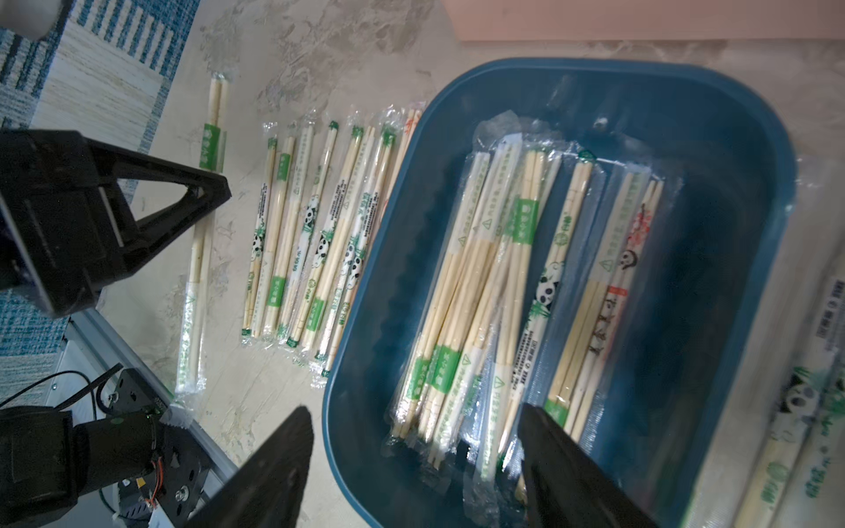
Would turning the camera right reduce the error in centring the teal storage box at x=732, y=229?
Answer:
Yes.
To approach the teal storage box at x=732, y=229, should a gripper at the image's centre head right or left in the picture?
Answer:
Right.
